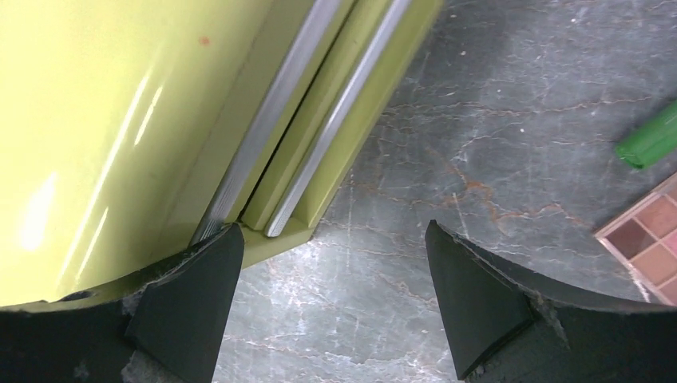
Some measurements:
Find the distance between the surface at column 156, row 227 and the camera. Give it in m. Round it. About 0.10 metres.
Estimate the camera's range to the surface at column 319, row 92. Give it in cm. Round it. About 15 centimetres.
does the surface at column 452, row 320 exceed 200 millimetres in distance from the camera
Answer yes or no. No.
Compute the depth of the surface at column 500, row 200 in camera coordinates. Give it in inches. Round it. About 9 inches.
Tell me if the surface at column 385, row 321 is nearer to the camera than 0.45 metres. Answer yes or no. Yes.
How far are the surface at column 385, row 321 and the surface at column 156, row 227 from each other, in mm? About 188 millimetres.
